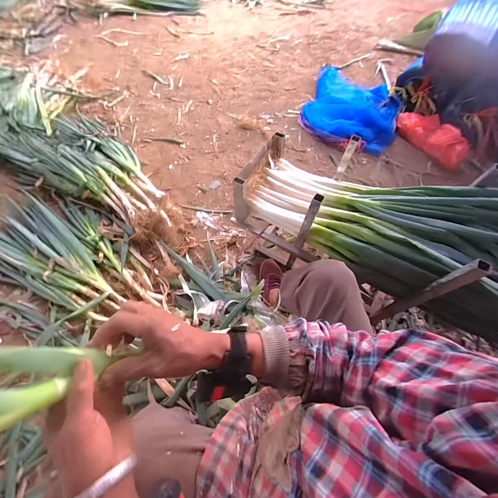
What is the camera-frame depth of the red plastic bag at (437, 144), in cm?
101.4
